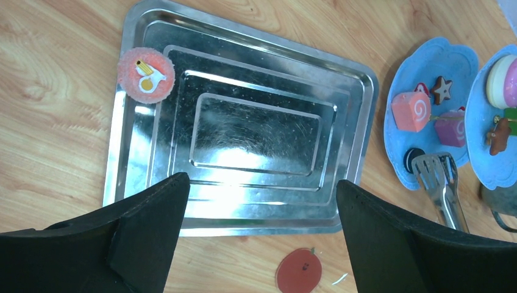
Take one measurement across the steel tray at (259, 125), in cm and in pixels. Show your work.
Actual span: about 35.0 cm
Opposite edges: (115, 98), (359, 178)
Span in the image = sqrt((359 - 115)^2 + (178 - 98)^2) = 257 px
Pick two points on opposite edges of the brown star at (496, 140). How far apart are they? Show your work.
Actual span: about 5.2 cm
Opposite edges: (492, 155), (503, 118)
Span in the image = sqrt((503 - 492)^2 + (155 - 118)^2) = 39 px
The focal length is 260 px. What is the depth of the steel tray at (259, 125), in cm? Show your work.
Depth = focal length * actual span / span in the image = 260 * 35.0 / 257 = 35.4 cm
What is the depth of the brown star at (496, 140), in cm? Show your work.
Depth = focal length * actual span / span in the image = 260 * 5.2 / 39 = 34.7 cm
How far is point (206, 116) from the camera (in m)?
0.316
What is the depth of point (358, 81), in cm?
39.5
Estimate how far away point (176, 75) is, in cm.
29.5
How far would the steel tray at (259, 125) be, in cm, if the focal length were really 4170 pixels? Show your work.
Depth = focal length * actual span / span in the image = 4170 * 35.0 / 257 = 567.9 cm
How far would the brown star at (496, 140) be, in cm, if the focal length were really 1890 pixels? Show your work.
Depth = focal length * actual span / span in the image = 1890 * 5.2 / 39 = 252.0 cm
